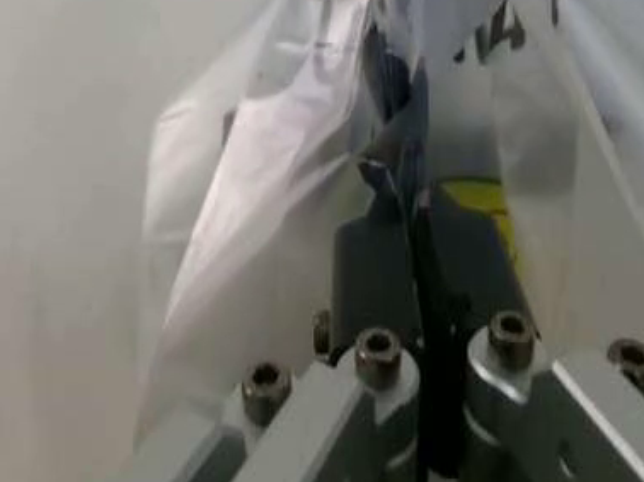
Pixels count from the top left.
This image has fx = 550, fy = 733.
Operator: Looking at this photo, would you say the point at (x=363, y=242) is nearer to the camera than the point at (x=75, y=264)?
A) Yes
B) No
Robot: A)
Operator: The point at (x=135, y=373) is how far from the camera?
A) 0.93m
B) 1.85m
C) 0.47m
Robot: C)
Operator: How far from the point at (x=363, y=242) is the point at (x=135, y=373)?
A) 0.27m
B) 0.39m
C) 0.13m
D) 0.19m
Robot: B)
